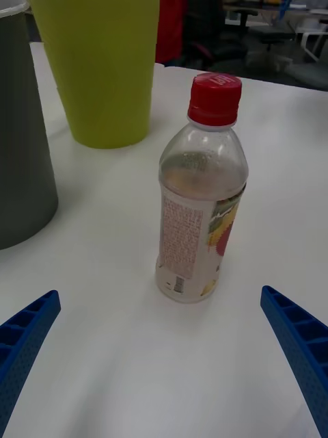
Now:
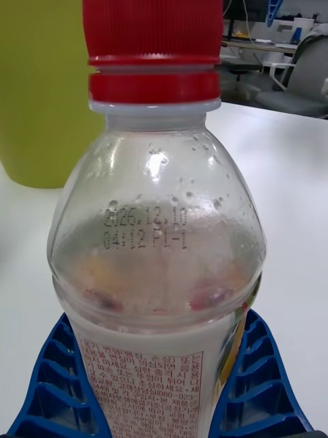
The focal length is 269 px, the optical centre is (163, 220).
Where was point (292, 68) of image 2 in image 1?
[326, 36]
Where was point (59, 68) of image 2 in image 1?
[122, 61]
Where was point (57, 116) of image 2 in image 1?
[117, 94]
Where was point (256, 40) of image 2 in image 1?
[290, 5]
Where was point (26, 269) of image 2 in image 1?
[101, 200]
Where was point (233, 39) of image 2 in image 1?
[265, 5]
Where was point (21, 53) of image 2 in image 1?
[99, 51]
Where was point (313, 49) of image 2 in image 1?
out of view
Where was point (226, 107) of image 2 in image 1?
[248, 83]
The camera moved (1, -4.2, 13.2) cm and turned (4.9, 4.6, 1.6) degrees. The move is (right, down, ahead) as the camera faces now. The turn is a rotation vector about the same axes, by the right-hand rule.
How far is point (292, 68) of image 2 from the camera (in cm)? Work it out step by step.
Match in image 1: (326, 36)
Lens distortion: small
With the camera's turn undone = (326, 36) rotated by (-4.9, -4.6, -1.6) degrees = (286, 71)
Disparity in x = 286 - 292 = -6 px, too small to triangulate
Depth by eye: about 232.2 cm
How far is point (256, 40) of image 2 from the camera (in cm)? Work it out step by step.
Match in image 1: (290, 5)
Lens distortion: small
With the camera's turn undone = (290, 5) rotated by (-4.9, -4.6, -1.6) degrees = (253, 43)
Disparity in x = 253 - 256 = -3 px, too small to triangulate
Depth by eye: about 286.7 cm
